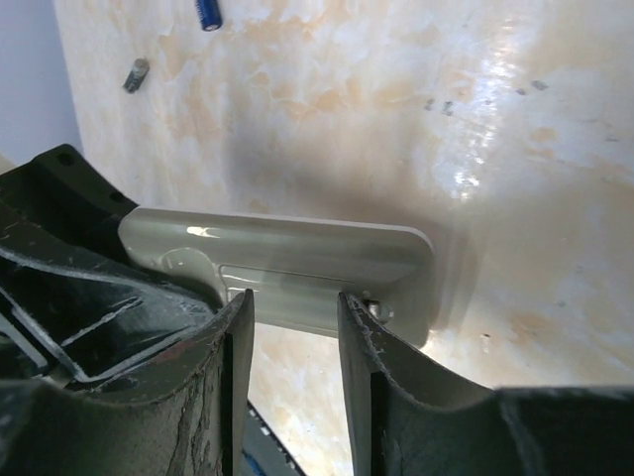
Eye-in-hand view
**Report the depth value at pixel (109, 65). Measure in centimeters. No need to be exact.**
39 cm

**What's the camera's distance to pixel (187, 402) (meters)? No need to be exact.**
0.07 m

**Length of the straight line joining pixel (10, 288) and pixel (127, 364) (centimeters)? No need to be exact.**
6 cm

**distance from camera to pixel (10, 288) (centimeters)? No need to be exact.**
18 cm

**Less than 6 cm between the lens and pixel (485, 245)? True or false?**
false

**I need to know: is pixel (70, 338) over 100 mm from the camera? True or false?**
true

